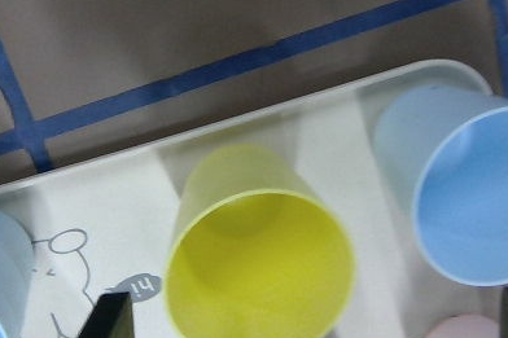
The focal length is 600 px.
I need to move sideways to line up with the cup at <261, 264>, and the move is 1.6 cm to the left.
